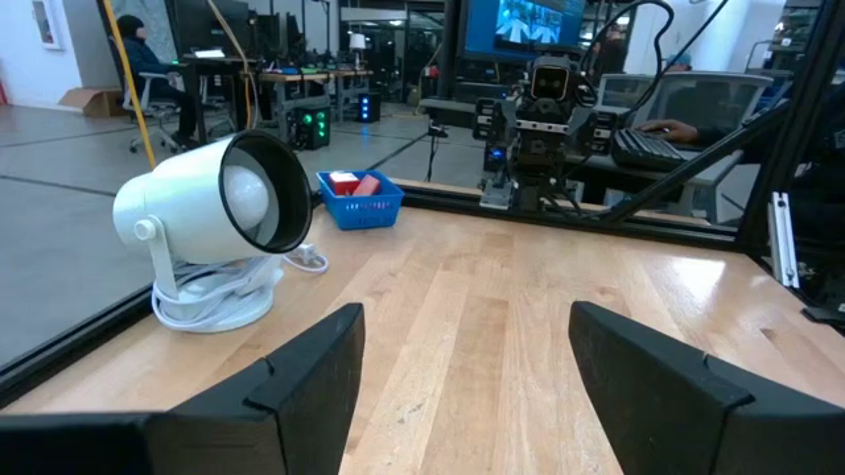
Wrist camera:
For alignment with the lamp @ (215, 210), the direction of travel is left.
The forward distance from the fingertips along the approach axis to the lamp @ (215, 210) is 21.9 cm.
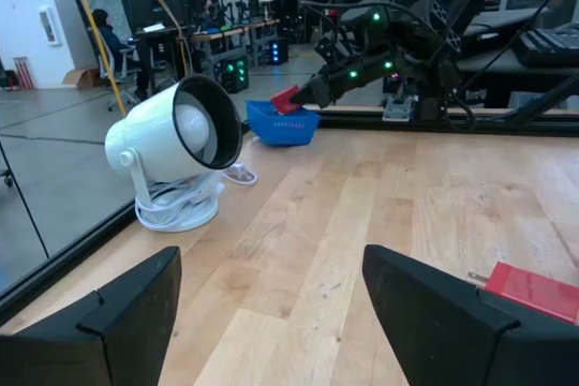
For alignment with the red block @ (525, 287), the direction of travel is right.
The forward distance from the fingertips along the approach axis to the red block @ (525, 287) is 13.7 cm.
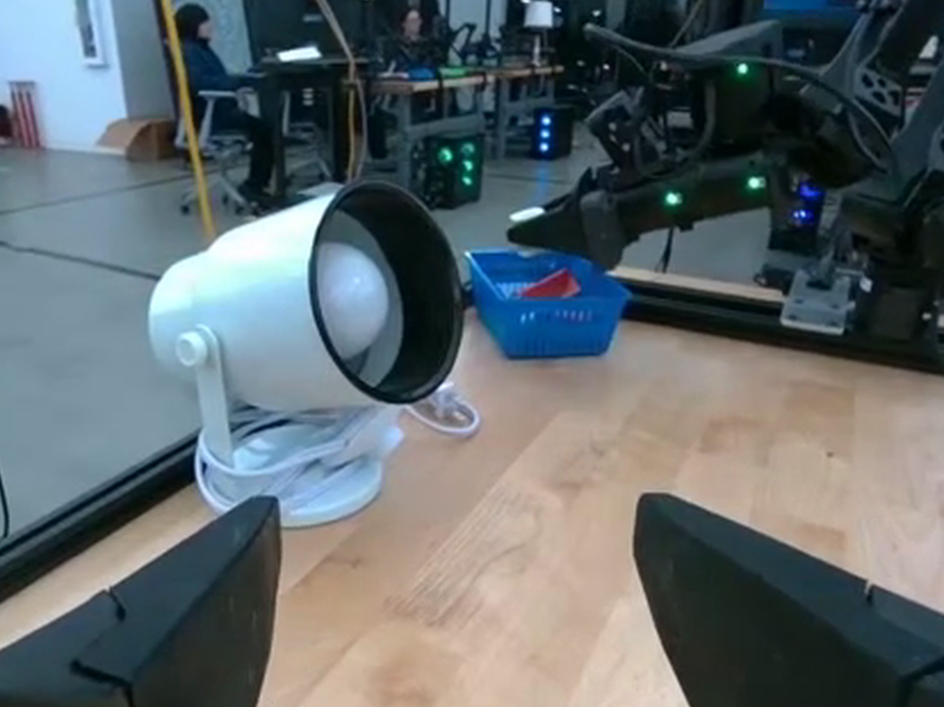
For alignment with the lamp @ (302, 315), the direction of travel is left.
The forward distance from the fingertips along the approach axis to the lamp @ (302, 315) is 21.6 cm.
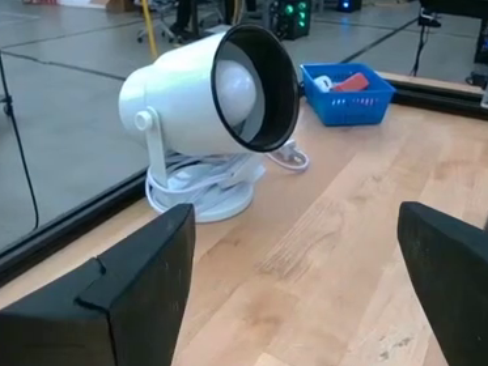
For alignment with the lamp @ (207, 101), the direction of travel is left.
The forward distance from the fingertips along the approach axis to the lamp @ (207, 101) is 21.6 cm.
